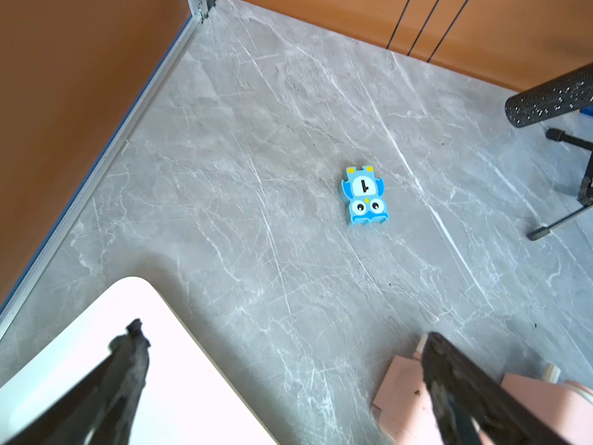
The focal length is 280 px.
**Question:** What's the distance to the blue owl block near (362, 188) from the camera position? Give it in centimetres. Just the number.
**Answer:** 35.4

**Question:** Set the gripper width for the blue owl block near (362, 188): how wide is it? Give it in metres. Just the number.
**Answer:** 0.052

